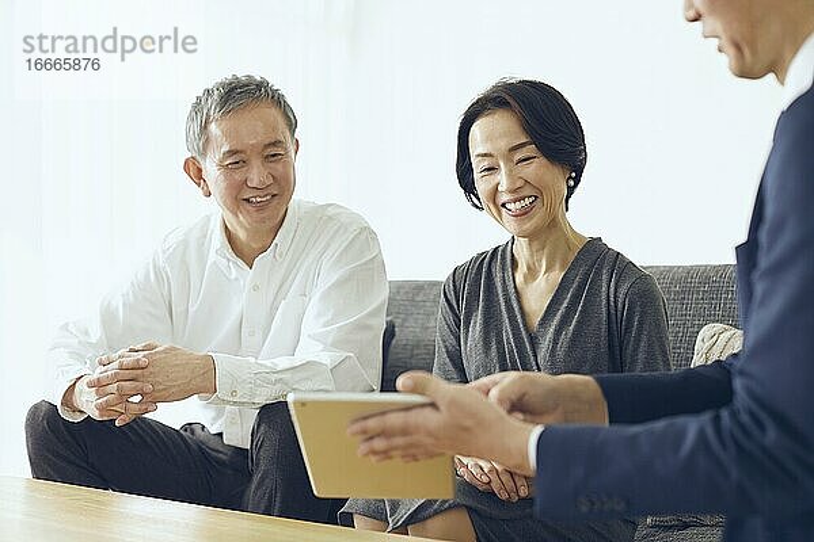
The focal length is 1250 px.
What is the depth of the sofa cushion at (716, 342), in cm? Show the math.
Edges: (694, 345), (742, 345)
Physical size ≈ 10.3 cm
Size in the image = 742 − 694 = 48 px
Distance from the camera = focal length × physical size ÷ size in the image = 1250 × 10.3 ÷ 48 = 268.2 cm
